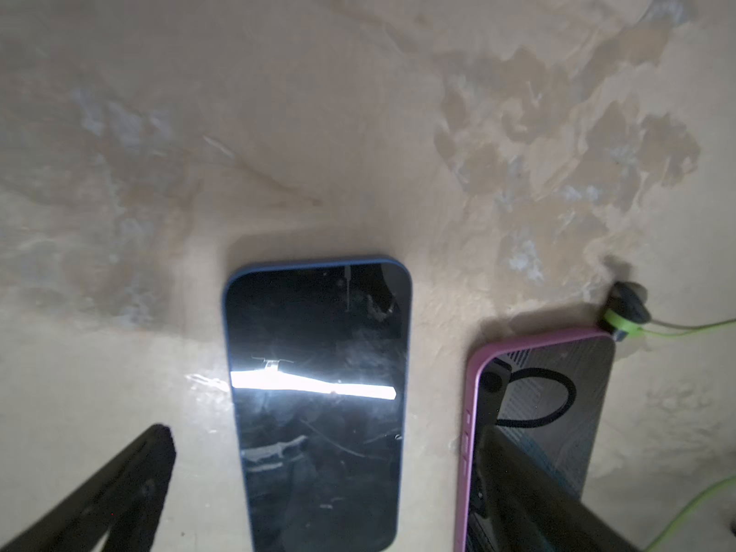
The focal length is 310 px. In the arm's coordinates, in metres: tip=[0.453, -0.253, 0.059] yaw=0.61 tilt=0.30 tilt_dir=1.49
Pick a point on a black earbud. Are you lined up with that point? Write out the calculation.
Black earbud: pixel (624, 310)
Going straight down, the gripper lands at: (316, 382)
Gap right in the image ≈ 0.144 m
Gap up in the image ≈ 0.019 m
Image right, in the arm's axes = (cos(yaw), sin(yaw)) = (cos(0.61), sin(0.61)) = (0.820, 0.573)
Image up, in the arm's axes = (-sin(yaw), cos(yaw)) = (-0.573, 0.820)
Move = gap right × image right + gap up × image up = 0.144 × (0.820, 0.573) + 0.019 × (-0.573, 0.820) = (0.107, 0.098) m
Goal = tip + move = (0.453, -0.253) + (0.107, 0.098) = (0.560, -0.155) m
Length of the move = √(0.107² + 0.098²) = 0.145 m
Lined up (within 0.02 m)? 0.145 ≥ 0.02, so no
